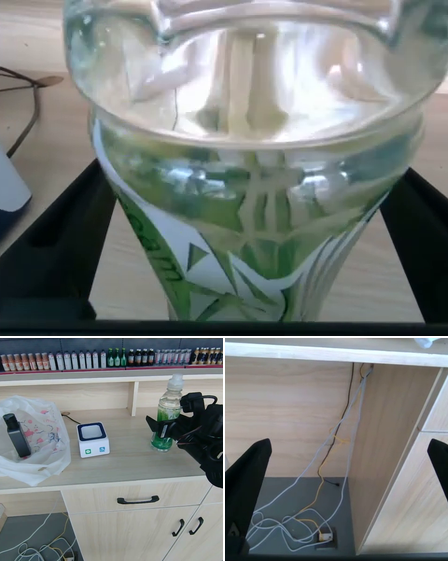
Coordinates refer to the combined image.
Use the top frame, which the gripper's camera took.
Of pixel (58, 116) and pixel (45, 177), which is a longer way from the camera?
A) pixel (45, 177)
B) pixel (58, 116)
B
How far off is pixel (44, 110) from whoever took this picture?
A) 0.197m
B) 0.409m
B
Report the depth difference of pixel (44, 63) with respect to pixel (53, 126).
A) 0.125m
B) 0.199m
A
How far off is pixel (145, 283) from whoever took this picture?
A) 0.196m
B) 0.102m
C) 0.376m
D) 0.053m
A
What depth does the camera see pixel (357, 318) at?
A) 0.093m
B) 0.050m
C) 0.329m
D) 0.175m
D
